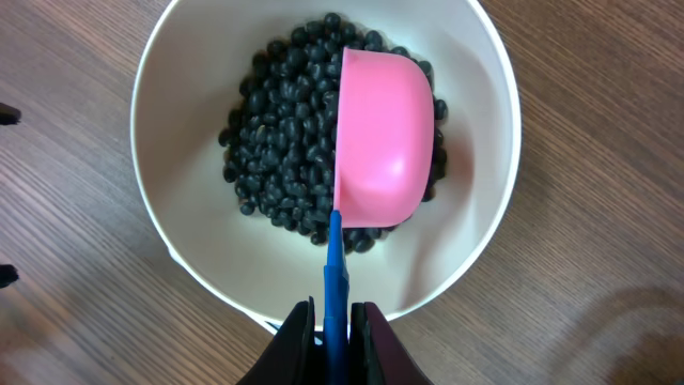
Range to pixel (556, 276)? That's 23.6 cm.
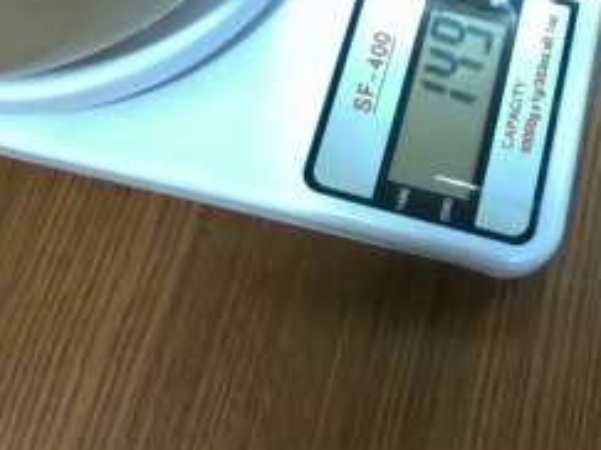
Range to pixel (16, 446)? That's 20.9 cm.
